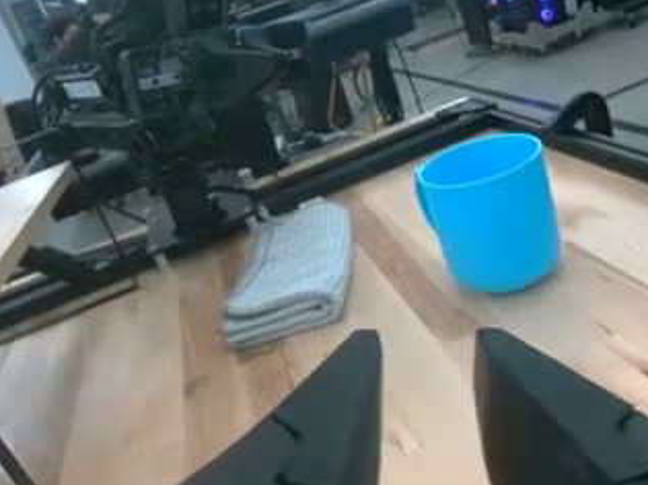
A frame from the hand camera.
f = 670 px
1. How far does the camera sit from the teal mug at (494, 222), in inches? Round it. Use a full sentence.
The depth of the teal mug at (494, 222) is 17 in.
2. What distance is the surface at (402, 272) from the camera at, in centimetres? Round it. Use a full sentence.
The surface at (402, 272) is at a depth of 55 cm.
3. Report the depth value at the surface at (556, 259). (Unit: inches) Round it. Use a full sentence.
The depth of the surface at (556, 259) is 18 in.
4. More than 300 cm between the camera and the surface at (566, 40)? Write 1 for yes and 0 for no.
1
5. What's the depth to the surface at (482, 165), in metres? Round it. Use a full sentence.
The surface at (482, 165) has a depth from the camera of 0.49 m.
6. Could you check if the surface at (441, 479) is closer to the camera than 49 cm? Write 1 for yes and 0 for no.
1
